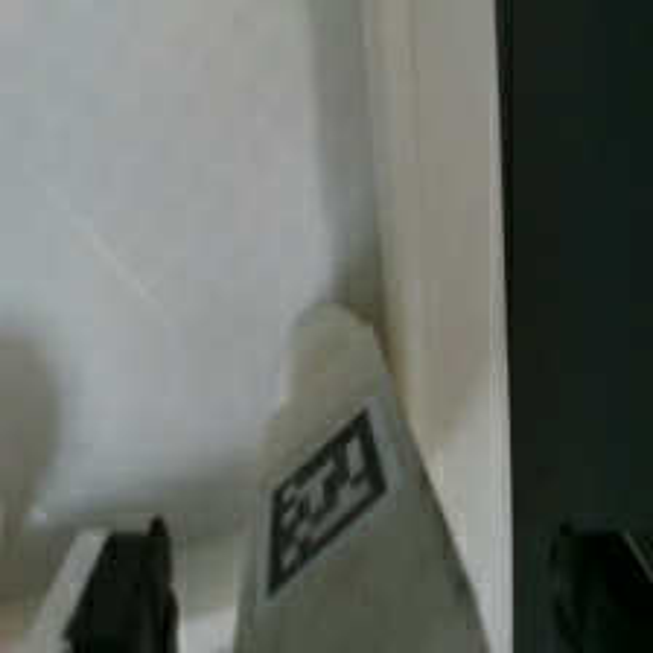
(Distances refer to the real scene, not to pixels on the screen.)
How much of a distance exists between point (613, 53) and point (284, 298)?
4.39 inches

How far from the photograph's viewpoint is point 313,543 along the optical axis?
7.2cm

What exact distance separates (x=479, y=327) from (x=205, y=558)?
89mm

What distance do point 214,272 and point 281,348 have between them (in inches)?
0.93

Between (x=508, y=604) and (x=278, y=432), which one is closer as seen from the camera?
(x=278, y=432)

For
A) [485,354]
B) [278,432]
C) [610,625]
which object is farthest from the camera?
[485,354]

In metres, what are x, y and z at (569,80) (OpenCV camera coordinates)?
(0.074, -0.042, 0.143)

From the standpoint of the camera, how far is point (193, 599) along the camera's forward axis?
13.3 centimetres

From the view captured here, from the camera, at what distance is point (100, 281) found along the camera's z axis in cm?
13.3

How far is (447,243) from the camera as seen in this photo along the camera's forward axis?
0.117m

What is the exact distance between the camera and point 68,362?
134mm

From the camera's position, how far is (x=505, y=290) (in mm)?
148

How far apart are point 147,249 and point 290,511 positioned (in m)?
0.076

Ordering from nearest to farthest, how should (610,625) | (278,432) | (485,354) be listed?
(610,625), (278,432), (485,354)

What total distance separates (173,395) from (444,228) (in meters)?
0.084

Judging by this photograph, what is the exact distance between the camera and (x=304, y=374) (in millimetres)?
134

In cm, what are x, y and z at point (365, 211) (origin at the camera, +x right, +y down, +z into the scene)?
(1.0, -1.9, 13.9)

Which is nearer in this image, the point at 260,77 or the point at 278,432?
the point at 278,432

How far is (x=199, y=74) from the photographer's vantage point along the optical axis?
0.129 metres

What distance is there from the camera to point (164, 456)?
0.462ft

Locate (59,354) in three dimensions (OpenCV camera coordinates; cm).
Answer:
(-7.9, 0.5, 13.4)

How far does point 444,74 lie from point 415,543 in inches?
2.89

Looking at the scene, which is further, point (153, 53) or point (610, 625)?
point (153, 53)
